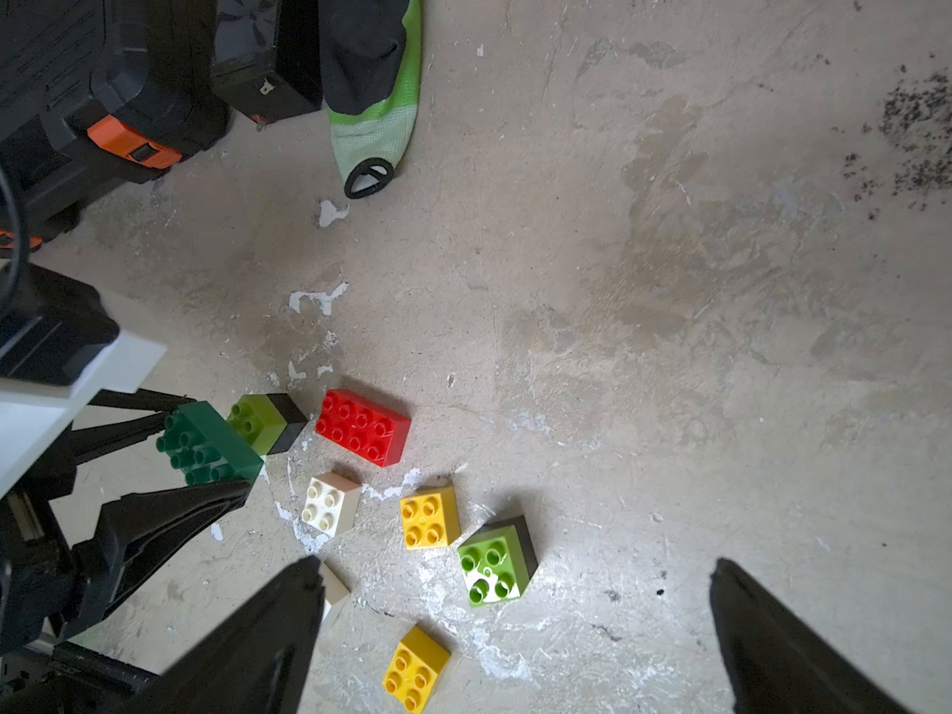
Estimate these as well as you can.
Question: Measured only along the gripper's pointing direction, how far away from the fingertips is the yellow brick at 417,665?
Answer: 86 millimetres ahead.

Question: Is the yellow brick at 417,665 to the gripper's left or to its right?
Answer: Confirmed: left.

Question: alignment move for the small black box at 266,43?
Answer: About 180 millimetres to the left and 147 millimetres up.

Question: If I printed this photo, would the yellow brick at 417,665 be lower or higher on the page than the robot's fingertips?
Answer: The yellow brick at 417,665 is lower in the photo.

